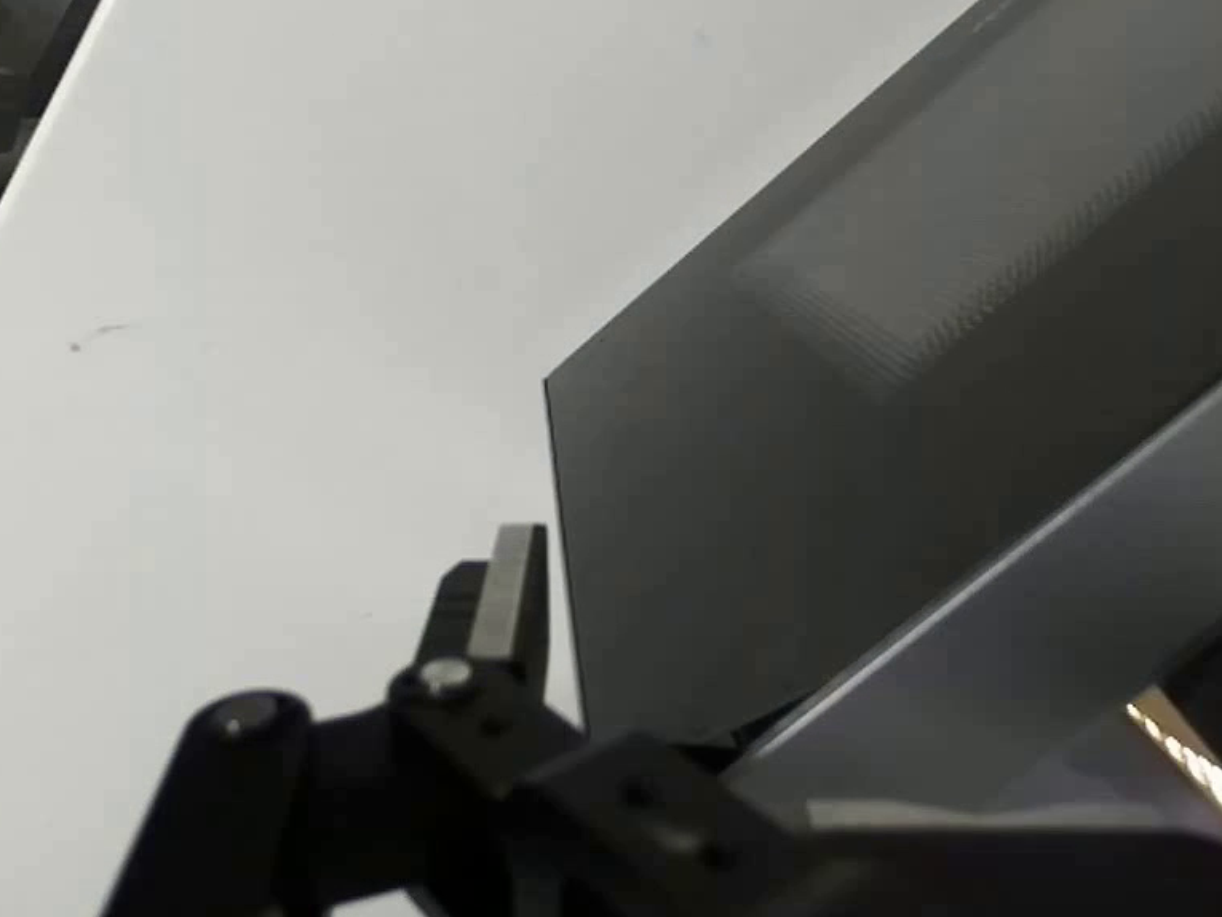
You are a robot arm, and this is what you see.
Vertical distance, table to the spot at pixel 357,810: 26.6cm
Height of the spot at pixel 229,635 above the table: 0.0cm
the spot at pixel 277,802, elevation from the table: 27.9cm
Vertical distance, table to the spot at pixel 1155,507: 25.0cm
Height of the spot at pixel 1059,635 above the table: 24.9cm
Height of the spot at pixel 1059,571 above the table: 24.9cm
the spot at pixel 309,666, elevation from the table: 0.0cm
